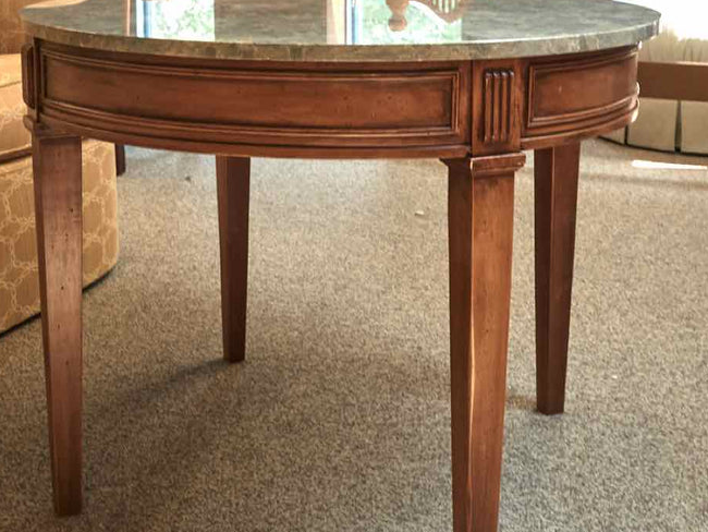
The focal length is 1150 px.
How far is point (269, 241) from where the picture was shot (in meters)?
3.20

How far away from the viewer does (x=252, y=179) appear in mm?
3922

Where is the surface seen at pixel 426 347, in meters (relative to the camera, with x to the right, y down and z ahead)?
(0.16, 0.17, 2.46)

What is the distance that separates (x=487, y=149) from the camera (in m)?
1.36

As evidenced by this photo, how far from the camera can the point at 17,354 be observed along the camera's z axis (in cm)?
240

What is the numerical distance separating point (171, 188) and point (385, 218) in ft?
2.59

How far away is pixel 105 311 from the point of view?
267 cm

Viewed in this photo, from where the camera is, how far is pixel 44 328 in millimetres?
1678

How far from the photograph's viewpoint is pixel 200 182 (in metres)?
3.87

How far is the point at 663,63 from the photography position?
3.81 m

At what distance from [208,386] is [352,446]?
387mm

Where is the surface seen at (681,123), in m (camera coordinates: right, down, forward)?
(1.21, -0.52, 4.26)

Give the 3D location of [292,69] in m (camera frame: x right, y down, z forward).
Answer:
(-0.07, -0.22, 1.30)

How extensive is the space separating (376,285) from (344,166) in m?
1.37

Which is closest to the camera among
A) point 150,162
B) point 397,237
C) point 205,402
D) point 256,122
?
point 256,122

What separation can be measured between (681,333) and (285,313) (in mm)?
886

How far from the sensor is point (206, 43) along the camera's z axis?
4.27 feet

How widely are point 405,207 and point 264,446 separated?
168 centimetres

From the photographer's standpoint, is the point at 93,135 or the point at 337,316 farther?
the point at 337,316

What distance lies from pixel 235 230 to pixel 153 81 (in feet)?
2.94

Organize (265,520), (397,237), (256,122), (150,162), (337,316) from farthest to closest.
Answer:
(150,162) > (397,237) > (337,316) > (265,520) > (256,122)

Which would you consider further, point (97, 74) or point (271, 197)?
point (271, 197)

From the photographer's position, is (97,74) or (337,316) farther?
(337,316)
